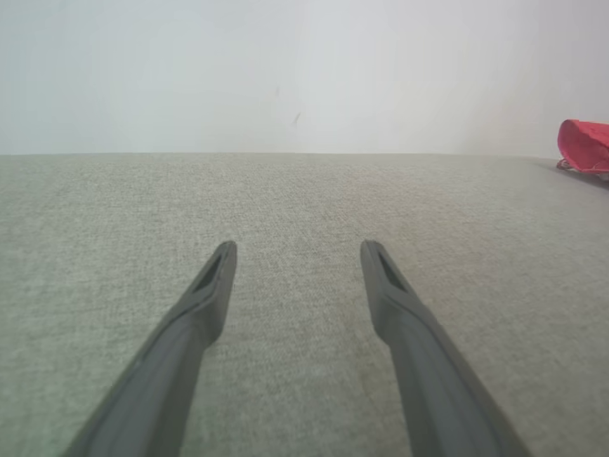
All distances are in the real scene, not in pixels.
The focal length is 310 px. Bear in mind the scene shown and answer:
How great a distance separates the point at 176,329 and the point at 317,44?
1.562 ft

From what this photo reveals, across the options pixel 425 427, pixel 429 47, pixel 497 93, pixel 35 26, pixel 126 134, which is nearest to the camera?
pixel 425 427

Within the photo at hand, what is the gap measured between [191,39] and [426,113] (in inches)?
16.30

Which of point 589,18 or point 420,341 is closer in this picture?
point 420,341

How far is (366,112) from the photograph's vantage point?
0.535m

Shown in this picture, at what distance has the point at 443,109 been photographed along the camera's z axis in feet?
1.918

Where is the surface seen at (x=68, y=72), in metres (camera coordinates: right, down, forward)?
(-0.282, -0.188, 0.359)

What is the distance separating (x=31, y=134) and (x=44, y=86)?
6.5 cm

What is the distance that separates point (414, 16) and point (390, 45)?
0.053 metres

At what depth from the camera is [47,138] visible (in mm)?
385

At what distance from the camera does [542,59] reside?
60.1 cm

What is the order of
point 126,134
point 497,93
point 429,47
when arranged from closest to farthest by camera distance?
point 126,134 < point 429,47 < point 497,93

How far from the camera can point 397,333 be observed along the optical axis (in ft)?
0.238

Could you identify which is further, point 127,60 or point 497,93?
point 497,93

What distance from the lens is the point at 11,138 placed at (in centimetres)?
36.9

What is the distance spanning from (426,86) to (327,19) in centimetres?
21.7

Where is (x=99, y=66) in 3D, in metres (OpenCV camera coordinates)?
(-0.249, -0.198, 0.368)

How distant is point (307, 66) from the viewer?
461 millimetres

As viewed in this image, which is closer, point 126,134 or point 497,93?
point 126,134

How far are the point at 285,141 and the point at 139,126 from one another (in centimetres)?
21.7

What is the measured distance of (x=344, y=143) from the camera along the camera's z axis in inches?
21.68

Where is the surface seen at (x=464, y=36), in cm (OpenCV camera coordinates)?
(26.7, -32.0, 52.1)

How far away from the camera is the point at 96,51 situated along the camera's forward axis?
35.9 centimetres
